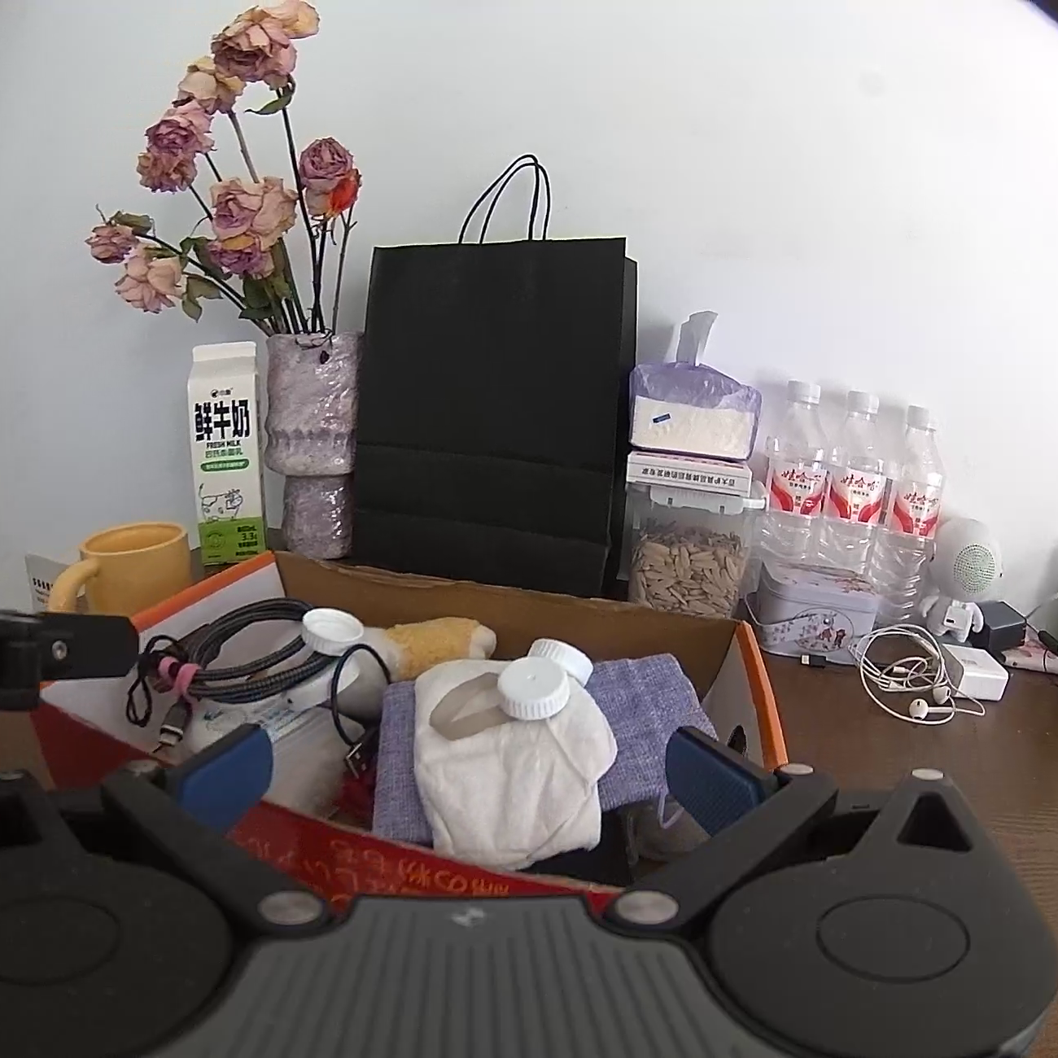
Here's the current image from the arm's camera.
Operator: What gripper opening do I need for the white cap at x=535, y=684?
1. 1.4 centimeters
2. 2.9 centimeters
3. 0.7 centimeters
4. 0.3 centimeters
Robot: 2
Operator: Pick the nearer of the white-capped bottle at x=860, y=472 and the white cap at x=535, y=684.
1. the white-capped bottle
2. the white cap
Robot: 2
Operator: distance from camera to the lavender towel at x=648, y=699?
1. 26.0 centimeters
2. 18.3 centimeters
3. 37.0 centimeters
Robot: 1
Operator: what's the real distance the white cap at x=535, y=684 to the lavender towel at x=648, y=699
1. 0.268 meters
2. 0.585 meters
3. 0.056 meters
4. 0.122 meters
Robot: 3
